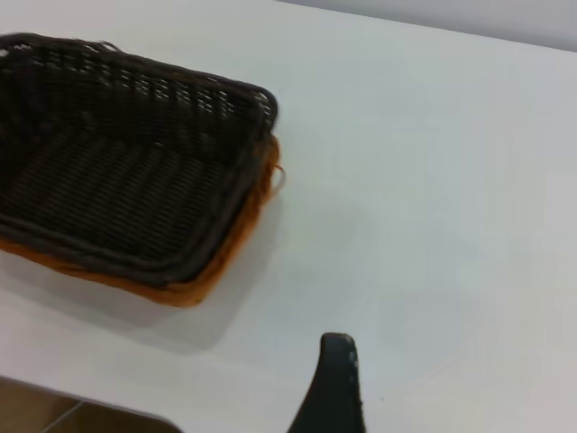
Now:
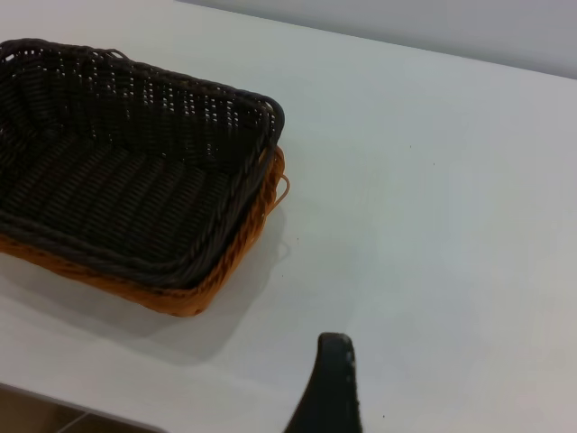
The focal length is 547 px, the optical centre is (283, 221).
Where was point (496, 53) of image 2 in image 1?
[493, 31]
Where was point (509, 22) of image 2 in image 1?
out of view
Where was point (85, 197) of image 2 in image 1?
[82, 190]
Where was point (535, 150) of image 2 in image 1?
[532, 130]
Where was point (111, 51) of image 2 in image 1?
[103, 44]
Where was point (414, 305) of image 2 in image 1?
[411, 290]
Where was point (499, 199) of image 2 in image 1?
[496, 181]
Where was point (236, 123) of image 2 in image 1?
[230, 113]
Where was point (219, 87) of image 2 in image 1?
[212, 78]
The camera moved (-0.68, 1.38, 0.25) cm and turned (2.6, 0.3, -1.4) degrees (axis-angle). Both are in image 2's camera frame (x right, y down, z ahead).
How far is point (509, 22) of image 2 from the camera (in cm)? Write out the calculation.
In image 1: out of view, so can't triangulate
Depth by eye ≈ 72.3 cm
